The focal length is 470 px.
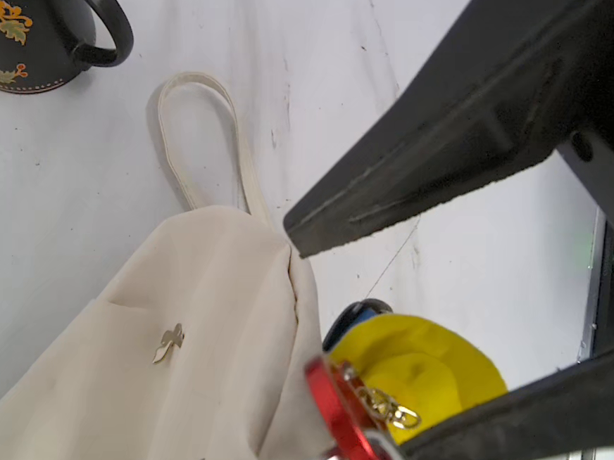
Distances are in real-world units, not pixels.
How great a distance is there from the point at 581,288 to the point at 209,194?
295mm

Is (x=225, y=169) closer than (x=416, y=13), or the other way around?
(x=225, y=169)

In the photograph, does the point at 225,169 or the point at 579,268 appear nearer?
the point at 225,169

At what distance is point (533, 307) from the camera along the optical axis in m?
0.379

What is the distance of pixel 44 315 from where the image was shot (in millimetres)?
293

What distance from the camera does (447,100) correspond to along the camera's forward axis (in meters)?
0.075

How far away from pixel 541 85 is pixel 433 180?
2.3 centimetres

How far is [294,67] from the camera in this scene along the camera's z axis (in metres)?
0.396

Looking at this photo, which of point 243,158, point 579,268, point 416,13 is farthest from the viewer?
point 416,13

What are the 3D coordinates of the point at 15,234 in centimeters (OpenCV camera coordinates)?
(-19.8, 0.3, 30.4)

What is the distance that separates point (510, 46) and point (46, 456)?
278mm

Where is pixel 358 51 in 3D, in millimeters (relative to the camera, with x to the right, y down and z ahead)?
(43, -144, 416)

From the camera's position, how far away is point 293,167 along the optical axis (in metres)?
0.367

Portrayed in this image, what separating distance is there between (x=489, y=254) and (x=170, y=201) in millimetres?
246

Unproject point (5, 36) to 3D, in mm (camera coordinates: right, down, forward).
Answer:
(-191, -115, 282)

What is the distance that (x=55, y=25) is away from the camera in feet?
0.976

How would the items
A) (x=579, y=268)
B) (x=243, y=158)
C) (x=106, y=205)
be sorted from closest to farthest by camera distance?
1. (x=106, y=205)
2. (x=243, y=158)
3. (x=579, y=268)

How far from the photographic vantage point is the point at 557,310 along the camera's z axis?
1.257ft

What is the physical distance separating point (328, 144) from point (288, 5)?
0.424 ft

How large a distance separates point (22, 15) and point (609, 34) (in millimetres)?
312

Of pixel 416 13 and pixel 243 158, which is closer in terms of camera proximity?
pixel 243 158

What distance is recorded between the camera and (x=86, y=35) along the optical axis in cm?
33.2

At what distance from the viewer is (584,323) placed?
1.262 feet
